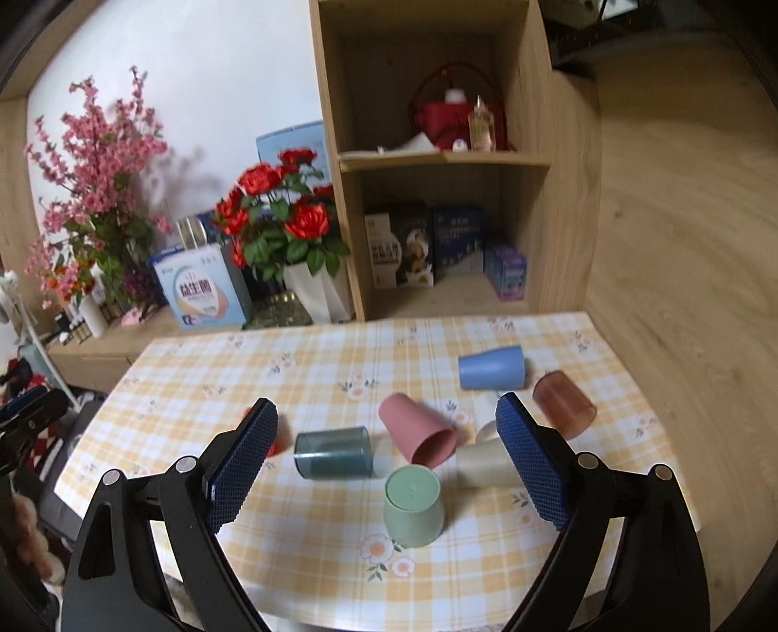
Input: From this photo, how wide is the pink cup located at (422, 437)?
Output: Just about 0.06 meters.
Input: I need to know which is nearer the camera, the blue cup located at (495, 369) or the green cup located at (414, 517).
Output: The green cup is in front.
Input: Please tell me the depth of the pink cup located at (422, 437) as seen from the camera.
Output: About 0.34 meters.
